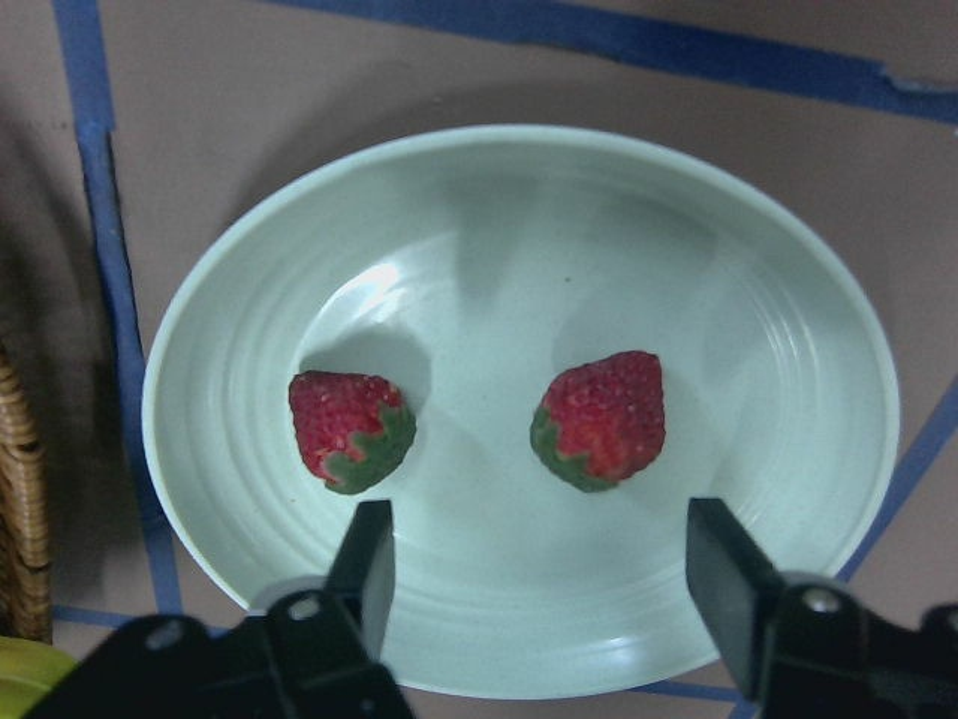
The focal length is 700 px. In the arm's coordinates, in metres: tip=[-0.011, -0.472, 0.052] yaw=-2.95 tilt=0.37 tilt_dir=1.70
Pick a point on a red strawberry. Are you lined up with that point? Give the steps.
Red strawberry: pixel (596, 433)
Where the gripper would land: (539, 439)
Offset right in the image ~ 0.015 m
Offset up in the image ~ 0.007 m
Image right, in the arm's axes = (cos(yaw), sin(yaw)) = (cos(-2.95), sin(-2.95)) = (-0.982, -0.190)
Image up, in the arm's axes = (-sin(yaw), cos(yaw)) = (0.190, -0.982)
Move = offset right * image right + offset up * image up = 0.015 * (-0.982, -0.190) + 0.007 * (0.190, -0.982) = (-0.013, -0.010) m
Goal = tip + move = (-0.011, -0.472) + (-0.013, -0.010) = (-0.024, -0.482) m
Distance to move = sqrt((-0.013)**2 + (-0.010)**2) = 0.016 m
Lined up (within 0.02 m)? 0.016 < 0.02, so yes
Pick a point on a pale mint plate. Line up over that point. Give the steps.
Pale mint plate: pixel (470, 262)
Where the gripper would land: (539, 439)
Offset right in the image ~ -0.017 m
Offset up in the image ~ 0.046 m
Image right, in the arm's axes = (cos(yaw), sin(yaw)) = (cos(-2.95), sin(-2.95)) = (-0.982, -0.190)
Image up, in the arm's axes = (-sin(yaw), cos(yaw)) = (0.190, -0.982)
Move = offset right * image right + offset up * image up = -0.017 * (-0.982, -0.190) + 0.046 * (0.190, -0.982) = (0.025, -0.042) m
Goal = tip + move = (-0.011, -0.472) + (0.025, -0.042) = (0.014, -0.514) m
Distance to move = sqrt(0.025**2 + (-0.042)**2) = 0.049 m
Lined up already (within 0.02 m)? 0.049 >= 0.02, so no
